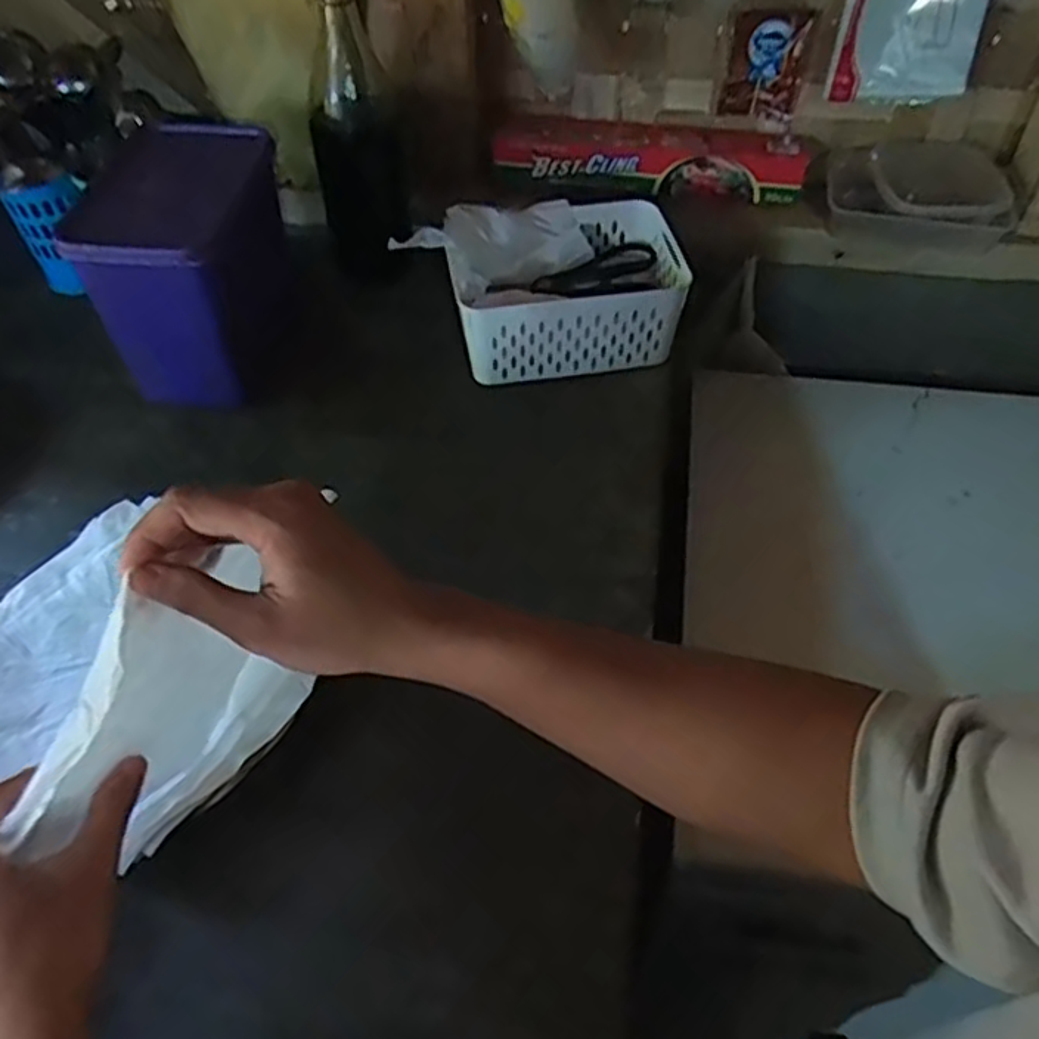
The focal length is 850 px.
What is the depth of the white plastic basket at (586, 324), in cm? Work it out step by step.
Edges: (457, 309), (692, 275)
True size ≈ 22.2 cm
Size in the image = √((692 − 457)² + (309 − 275)²) = 237 px
Distance = focal length × true size ÷ size in the image = 850 × 22.2 ÷ 237 = 79.6 cm
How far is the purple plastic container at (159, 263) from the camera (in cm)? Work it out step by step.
Edges: (176, 122), (176, 404)
True size ≈ 24.6 cm
Size in the image = 404 − 122 = 282 px
Distance = focal length × true size ÷ size in the image = 850 × 24.6 ÷ 282 = 74.1 cm
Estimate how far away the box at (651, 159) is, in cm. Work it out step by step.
Edges: (492, 145), (805, 172)
True size ≈ 32.5 cm
Size in the image = √((805 − 492)² + (172 − 145)²) = 314 px
Distance = focal length × true size ÷ size in the image = 850 × 32.5 ÷ 314 = 88.0 cm
